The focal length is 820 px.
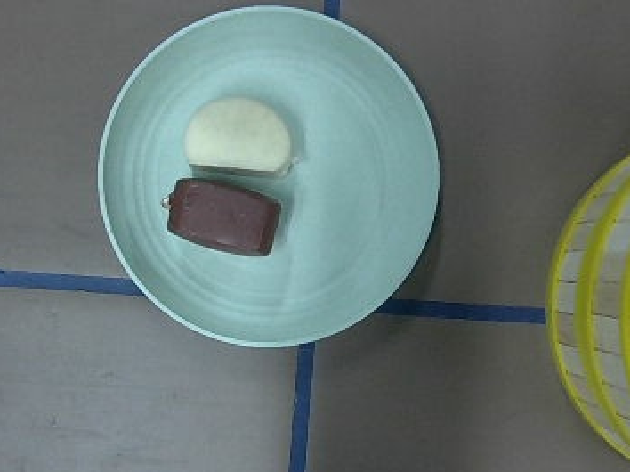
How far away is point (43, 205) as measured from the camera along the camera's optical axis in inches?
19.94

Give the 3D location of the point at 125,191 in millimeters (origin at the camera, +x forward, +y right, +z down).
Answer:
(494, -115, -27)

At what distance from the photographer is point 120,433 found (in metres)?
0.503

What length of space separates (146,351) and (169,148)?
4.99 inches

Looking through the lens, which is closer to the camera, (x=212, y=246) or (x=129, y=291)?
(x=212, y=246)

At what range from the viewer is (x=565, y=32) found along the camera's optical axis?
1.714ft

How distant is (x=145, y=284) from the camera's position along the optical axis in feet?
1.594

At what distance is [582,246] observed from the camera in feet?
1.524

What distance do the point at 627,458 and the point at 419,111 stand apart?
25.0 centimetres

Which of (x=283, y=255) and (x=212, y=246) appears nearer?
(x=212, y=246)

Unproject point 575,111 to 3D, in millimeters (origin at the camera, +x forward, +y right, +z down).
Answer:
(521, 161, -77)

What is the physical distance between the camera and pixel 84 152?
1.669 ft

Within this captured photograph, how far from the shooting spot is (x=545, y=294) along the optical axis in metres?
0.516

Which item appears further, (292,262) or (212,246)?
(292,262)

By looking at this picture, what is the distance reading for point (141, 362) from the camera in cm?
50.5

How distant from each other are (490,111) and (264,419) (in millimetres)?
237

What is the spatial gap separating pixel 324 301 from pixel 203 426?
10.8cm

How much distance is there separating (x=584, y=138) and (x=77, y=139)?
31.5cm

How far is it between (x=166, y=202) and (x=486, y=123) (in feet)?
0.669

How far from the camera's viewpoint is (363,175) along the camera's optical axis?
1.681 feet

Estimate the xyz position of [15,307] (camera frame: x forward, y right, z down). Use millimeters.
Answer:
(503, -186, 44)
